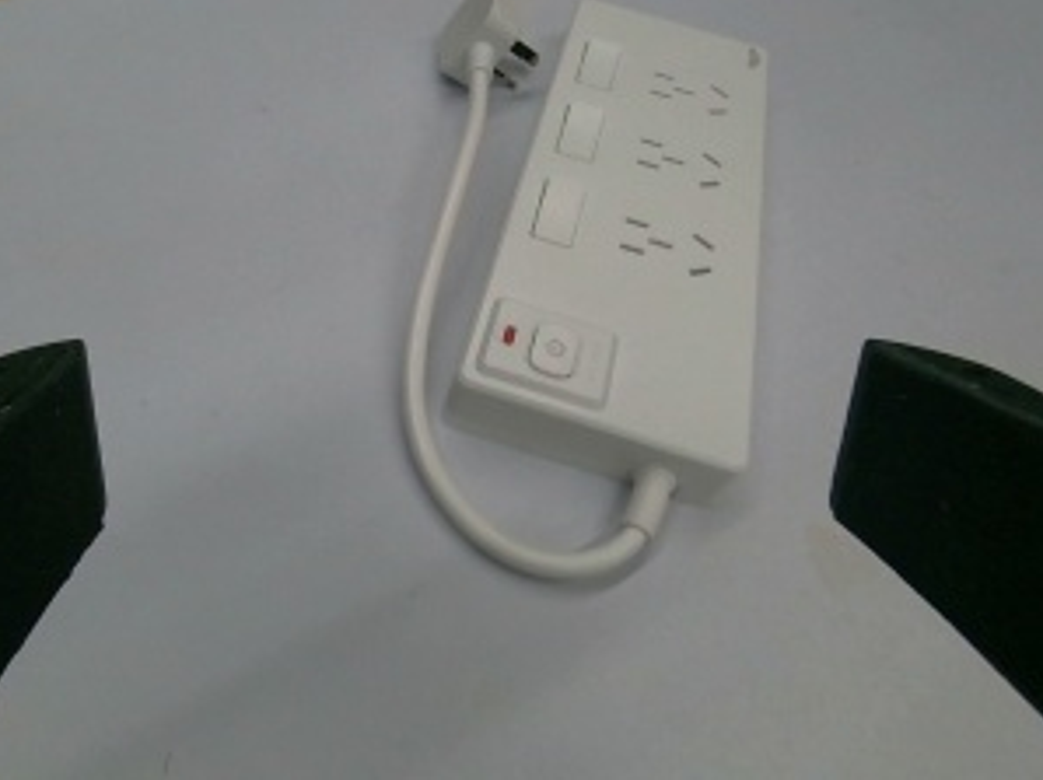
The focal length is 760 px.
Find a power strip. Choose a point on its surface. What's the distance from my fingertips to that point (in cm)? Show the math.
Where the fingertips would meet: pixel (484, 374), depth ≈ 11.2 cm
Power strip: pixel (603, 379), depth ≈ 22.0 cm
Forward = object depth - fingertip depth = 22.0 - 11.2 = 10.8 cm
Right of the fingertips ≈ 4.4 cm
Down from the fingertips ≈ 0.3 cm
Total distance = √(forward² + right² + down²) = √(10.8² + 4.4² + 0.3²) = 11.7 cm
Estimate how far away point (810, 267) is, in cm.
28.9
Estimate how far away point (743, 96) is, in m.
0.30
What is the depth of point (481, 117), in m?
0.28
